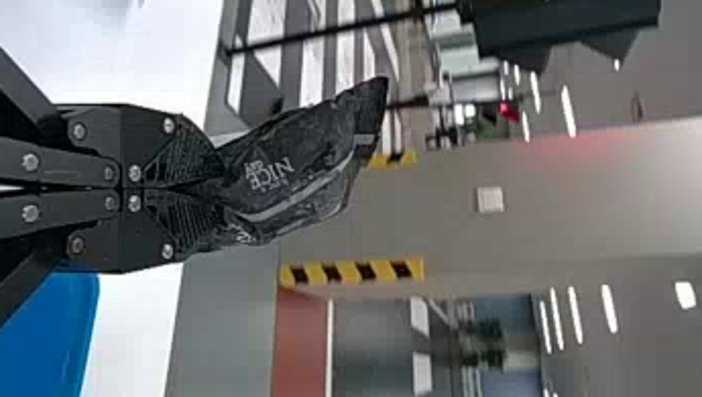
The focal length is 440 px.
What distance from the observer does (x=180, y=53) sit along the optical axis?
555 mm

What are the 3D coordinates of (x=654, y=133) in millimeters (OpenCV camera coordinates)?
(1503, -323, 2130)

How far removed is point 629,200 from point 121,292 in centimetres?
223.6

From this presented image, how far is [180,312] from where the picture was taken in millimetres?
1667

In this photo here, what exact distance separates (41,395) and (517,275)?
2261 mm

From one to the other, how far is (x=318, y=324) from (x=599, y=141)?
82.67 inches

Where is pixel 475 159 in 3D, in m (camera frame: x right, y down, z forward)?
(0.669, -0.209, 2.360)

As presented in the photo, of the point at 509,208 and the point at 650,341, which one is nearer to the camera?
the point at 509,208

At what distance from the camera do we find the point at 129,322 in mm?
448

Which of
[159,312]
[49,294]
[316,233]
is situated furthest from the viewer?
[316,233]

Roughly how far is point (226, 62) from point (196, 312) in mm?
1202

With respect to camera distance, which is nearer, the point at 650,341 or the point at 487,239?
the point at 487,239

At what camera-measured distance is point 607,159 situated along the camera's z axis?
215.2 centimetres

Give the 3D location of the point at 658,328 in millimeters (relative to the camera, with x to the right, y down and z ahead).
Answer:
(2962, 1257, 4192)

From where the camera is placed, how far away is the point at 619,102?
4.528 metres

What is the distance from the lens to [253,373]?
212.5 centimetres

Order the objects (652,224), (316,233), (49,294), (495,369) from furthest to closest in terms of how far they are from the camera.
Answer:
(495,369)
(316,233)
(652,224)
(49,294)

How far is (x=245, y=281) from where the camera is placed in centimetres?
213.3

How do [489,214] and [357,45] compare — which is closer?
[489,214]

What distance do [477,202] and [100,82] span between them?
2047 millimetres

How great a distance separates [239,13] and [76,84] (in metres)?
2.209

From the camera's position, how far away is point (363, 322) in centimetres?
414.1

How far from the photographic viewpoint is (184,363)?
1.655 m
